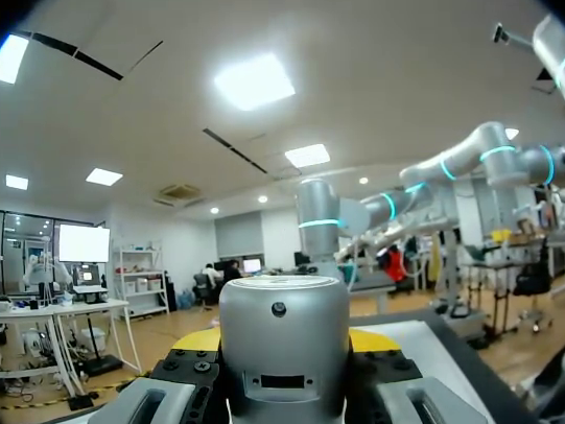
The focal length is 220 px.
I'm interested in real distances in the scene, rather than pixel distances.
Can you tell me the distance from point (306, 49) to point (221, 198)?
12.430 ft

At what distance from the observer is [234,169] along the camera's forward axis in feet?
12.090

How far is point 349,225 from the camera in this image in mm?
564

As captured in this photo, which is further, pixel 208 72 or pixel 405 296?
pixel 405 296

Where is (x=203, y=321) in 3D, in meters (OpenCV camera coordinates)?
(-1.513, 2.004, 3.591)

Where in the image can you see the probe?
(285,369)

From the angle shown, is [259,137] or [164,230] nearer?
[259,137]

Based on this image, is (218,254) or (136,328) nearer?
(136,328)

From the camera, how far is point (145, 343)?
2212 millimetres

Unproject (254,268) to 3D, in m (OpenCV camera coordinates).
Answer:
(-0.725, 1.441, 5.478)

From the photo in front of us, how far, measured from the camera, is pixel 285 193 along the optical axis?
16.447 feet

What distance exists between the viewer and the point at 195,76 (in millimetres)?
1643

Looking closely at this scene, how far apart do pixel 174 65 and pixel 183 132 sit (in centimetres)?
106.0

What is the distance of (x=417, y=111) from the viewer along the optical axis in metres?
2.250

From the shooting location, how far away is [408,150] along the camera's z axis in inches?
129.34

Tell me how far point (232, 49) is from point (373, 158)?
298.9 cm

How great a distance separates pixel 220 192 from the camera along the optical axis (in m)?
4.621

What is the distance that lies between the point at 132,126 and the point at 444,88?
11.807 feet
